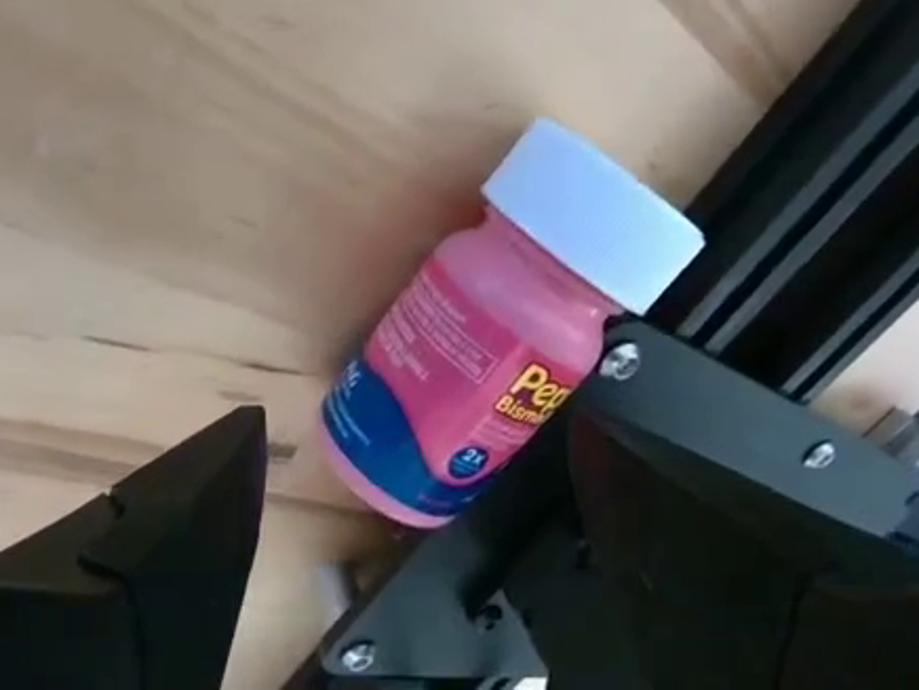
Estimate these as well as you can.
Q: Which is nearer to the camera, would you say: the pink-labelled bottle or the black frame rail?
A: the pink-labelled bottle
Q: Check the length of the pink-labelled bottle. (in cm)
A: 7.7 centimeters
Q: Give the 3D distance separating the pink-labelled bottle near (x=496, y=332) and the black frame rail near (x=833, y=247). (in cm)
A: 10.4 centimeters
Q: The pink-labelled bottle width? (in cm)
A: 3.7 centimeters
